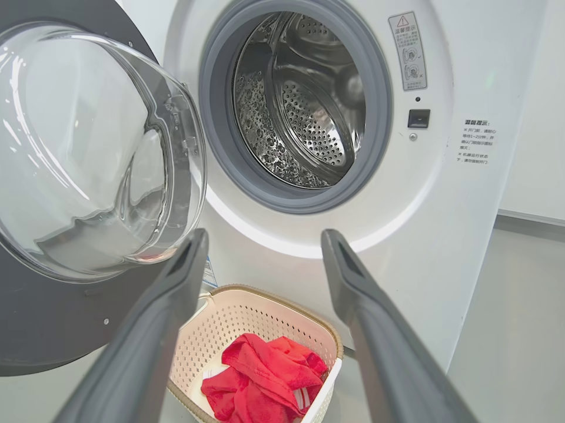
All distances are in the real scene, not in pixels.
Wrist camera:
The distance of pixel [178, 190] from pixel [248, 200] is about 21.6 centimetres.
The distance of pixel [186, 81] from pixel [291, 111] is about 23.9 centimetres.
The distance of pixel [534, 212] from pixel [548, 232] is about 7.9 centimetres.
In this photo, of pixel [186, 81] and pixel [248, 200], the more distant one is pixel [248, 200].
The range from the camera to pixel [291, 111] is 58.1 centimetres.
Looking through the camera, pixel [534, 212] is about 91.9 centimetres away.
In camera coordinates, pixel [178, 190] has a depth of 37.4 centimetres.
